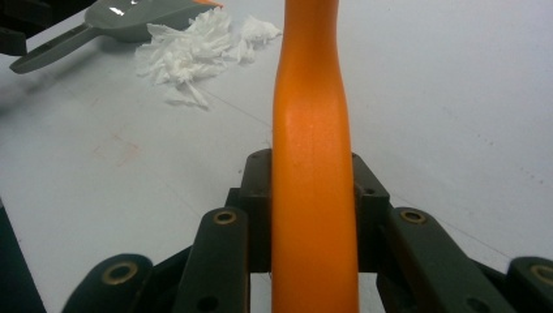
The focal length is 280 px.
Along the camera's viewing axis, the scraps located at [189, 50] is 311 mm out.
Along the camera's viewing axis, the brush handle located at [313, 162] is 76 mm out.
Along the camera's viewing axis, point [176, 196] is 217 mm out.
Along the camera's viewing axis, point [475, 205] is 169 mm out.
Along the camera's viewing axis, point [384, 78] is 249 mm out.
Along the camera's viewing axis, point [248, 90] is 276 mm out.
Point [545, 209] has a depth from the camera of 160 mm.
Comparing point [407, 166] and point [221, 142], the smaller distance from the camera belongs to point [407, 166].
